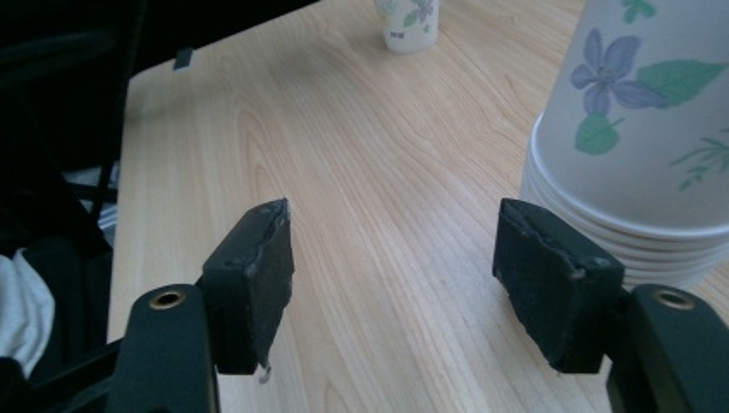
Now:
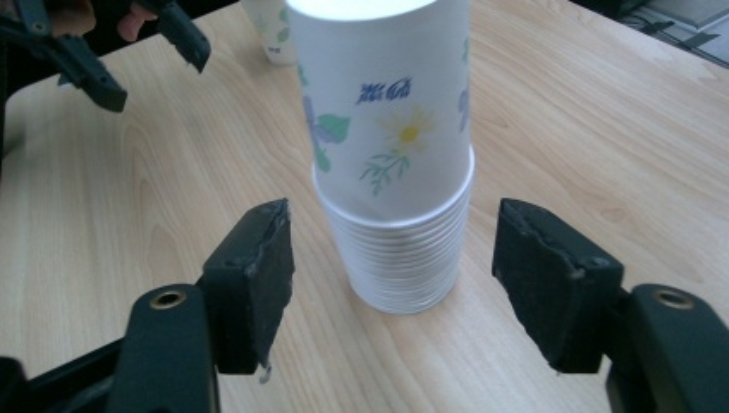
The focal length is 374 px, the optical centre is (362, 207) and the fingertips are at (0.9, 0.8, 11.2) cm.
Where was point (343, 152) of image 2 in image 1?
[664, 122]
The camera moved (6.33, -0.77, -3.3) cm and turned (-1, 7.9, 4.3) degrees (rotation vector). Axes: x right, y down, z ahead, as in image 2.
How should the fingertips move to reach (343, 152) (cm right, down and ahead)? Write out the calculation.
Same point in image 1: (664, 122)
Lens distortion: small
With the camera's turn undone = (664, 122) rotated by (1, -7.9, -4.3) degrees = (581, 105)
Parallax in x = 581 − 343 = 238 px
Pixels from centre = 581 − 362 = 219 px
Depth = (focal length × move right − pixels from centre × move ahead) ÷ parallax = (374 × 6.33 − 219 × (-3.3)) ÷ 238 = (2367.42 − (-722.7)) ÷ 238 = 3090.12 ÷ 238 = 13.0 cm
Right of the camera = (x − centre x) × depth ÷ focal length = (343 − 362) × 13.0 ÷ 374 = -0.7 cm
Down from the camera = (y − centre y) × depth ÷ focal length = (152 − 207) × 13.0 ÷ 374 = -1.9 cm
From the fingertips = (right, down, depth) − fingertips = (-0.7, -1.9, 13.0) − (0.9, 0.8, 11.2) = (-1.6, -2.7, 1.8) cm
Between the fingers? no
